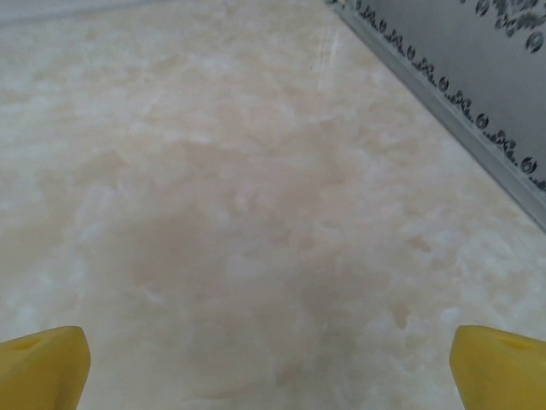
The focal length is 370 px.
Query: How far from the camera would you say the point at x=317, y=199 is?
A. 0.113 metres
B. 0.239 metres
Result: B
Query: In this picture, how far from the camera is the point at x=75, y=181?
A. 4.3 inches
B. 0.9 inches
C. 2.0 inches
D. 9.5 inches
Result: D
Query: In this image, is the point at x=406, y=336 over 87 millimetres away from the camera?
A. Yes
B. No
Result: A
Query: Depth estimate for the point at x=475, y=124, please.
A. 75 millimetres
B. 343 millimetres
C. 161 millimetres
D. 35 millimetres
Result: B
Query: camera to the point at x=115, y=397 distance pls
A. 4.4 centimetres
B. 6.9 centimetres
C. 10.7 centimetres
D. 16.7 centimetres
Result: D
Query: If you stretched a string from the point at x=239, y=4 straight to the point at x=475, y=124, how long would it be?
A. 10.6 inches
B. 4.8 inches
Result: A
